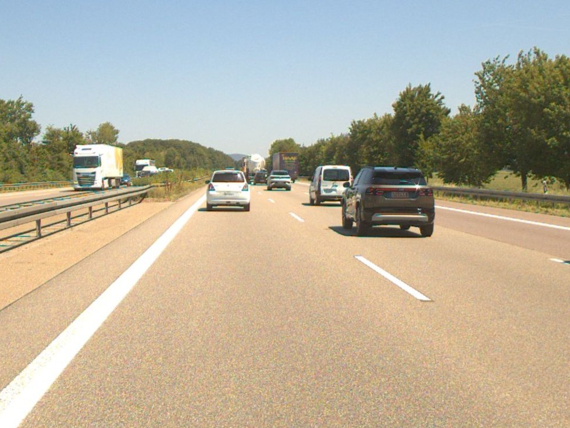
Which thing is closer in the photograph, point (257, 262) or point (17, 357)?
point (17, 357)

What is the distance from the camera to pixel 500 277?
14.2 m

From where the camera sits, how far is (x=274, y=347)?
326 inches

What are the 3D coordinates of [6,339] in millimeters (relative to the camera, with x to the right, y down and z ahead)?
(-2504, 1075, 8396)

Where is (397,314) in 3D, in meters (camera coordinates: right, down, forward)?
(1.23, 1.05, 10.41)

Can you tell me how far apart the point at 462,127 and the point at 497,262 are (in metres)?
57.5

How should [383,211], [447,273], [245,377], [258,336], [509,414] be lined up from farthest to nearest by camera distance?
1. [383,211]
2. [447,273]
3. [258,336]
4. [245,377]
5. [509,414]

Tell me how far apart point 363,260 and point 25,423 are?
11.1 m

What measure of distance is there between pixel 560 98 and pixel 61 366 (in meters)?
49.5

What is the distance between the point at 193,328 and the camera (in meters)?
9.20

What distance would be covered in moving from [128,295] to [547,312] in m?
4.93

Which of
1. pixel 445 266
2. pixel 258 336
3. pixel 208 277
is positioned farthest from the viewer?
pixel 445 266

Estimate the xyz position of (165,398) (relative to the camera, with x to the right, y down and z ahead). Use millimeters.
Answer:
(-812, 1191, 6386)

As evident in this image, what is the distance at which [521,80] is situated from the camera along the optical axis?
2203 inches

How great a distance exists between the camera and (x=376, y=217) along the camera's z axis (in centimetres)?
2197

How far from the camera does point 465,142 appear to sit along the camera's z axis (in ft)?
236

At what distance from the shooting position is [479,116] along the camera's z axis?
6488 centimetres

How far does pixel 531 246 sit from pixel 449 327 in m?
11.4

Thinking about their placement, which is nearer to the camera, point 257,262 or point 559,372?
point 559,372

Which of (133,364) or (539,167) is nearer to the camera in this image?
(133,364)

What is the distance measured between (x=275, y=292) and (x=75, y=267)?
407 cm

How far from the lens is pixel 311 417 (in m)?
6.05

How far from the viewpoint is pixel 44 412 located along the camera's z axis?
5.98 m
